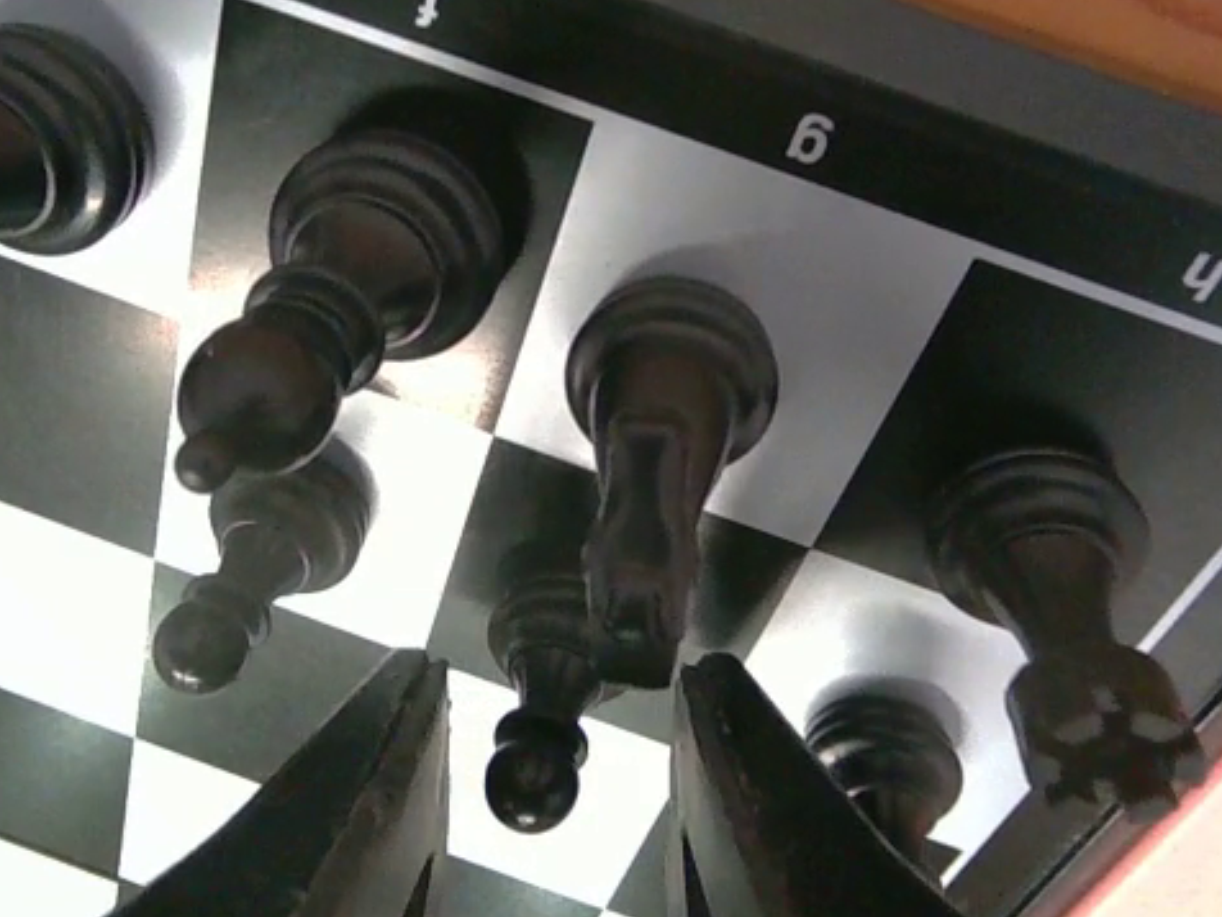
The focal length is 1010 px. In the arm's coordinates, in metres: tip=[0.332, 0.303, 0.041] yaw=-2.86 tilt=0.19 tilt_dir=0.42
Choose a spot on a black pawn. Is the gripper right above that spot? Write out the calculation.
Black pawn: pixel (291, 530)
Spot straight below the gripper: (569, 706)
Gap right in the picture ≈ -0.027 m
Gap up in the picture ≈ 0.015 m
Picture right, in the arm's axes = (cos(yaw), sin(yaw)) = (cos(-2.86), sin(-2.86)) = (-0.961, -0.278)
Picture up, in the arm's axes = (-sin(yaw), cos(yaw)) = (0.278, -0.961)
Move = gap right × picture right + gap up × picture up = -0.027 × (-0.961, -0.278) + 0.015 × (0.278, -0.961) = (0.030, -0.007) m
New position = tip + move = (0.332, 0.303) + (0.030, -0.007) = (0.362, 0.296) m
Length of the move = √(0.030² + (-0.007)²) = 0.031 m
Lined up (within 0.02 m)? 0.031 ≥ 0.02, so no
